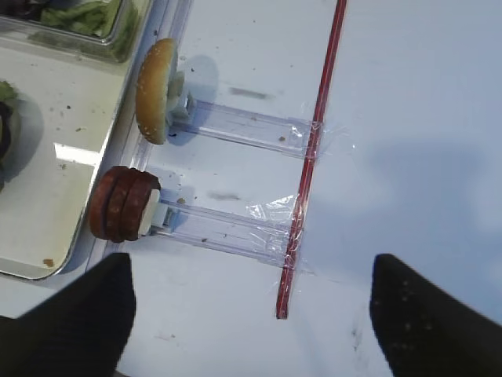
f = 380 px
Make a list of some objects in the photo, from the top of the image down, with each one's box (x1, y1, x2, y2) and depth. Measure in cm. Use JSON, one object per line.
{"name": "clear plastic container", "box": [0, 0, 140, 63], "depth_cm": 38.0}
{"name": "red stick", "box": [276, 0, 347, 319], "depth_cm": 35.9}
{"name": "metal tray", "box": [0, 0, 154, 280], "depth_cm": 39.1}
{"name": "sesame burger bun", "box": [136, 38, 177, 145], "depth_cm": 30.0}
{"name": "green lettuce", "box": [0, 81, 17, 102], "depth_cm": 37.7}
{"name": "clear plastic rail", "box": [169, 101, 318, 159], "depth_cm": 39.0}
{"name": "brown burger patty", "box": [89, 167, 129, 240], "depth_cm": 31.2}
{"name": "brown burger patty", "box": [106, 168, 142, 243], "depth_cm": 31.4}
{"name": "brown burger patty", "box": [119, 172, 161, 241], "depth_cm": 31.8}
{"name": "clear plastic rail", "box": [150, 198, 289, 266], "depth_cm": 36.7}

